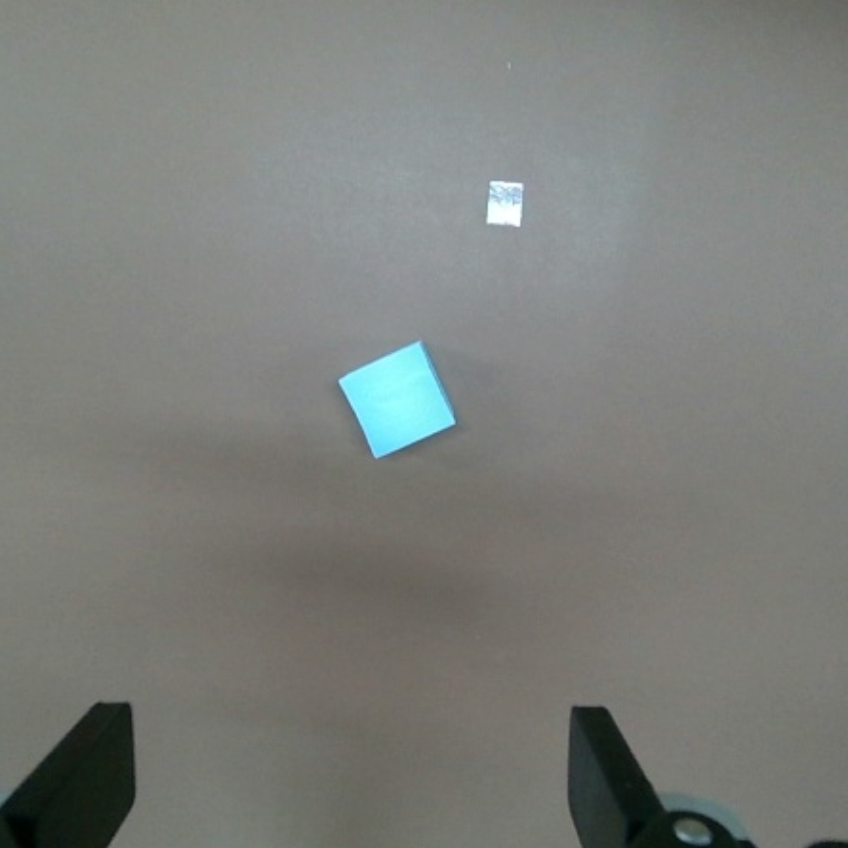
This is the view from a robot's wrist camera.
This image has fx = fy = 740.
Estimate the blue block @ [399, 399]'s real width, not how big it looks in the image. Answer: Approximately 2.5 inches.
